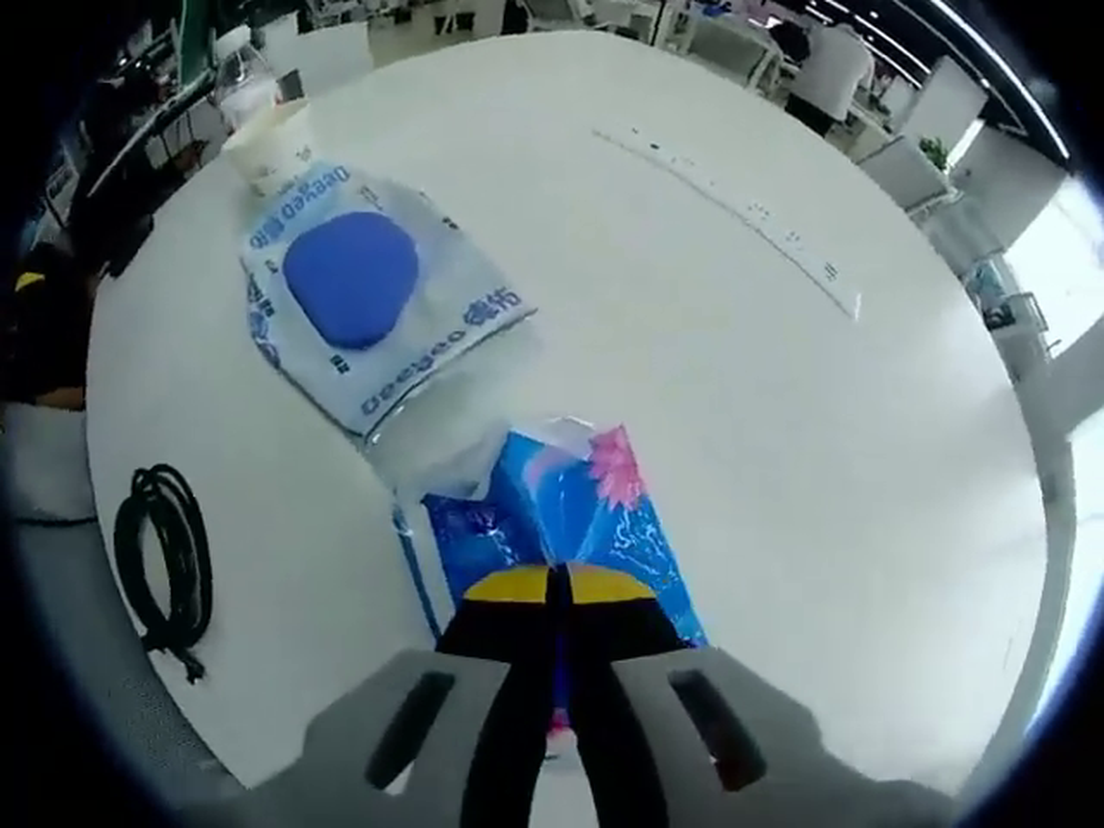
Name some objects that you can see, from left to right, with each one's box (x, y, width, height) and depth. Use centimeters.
- blue round object: [283, 212, 136, 138], 16.8 cm
- clear plastic ruler: [592, 128, 269, 193], 25.5 cm

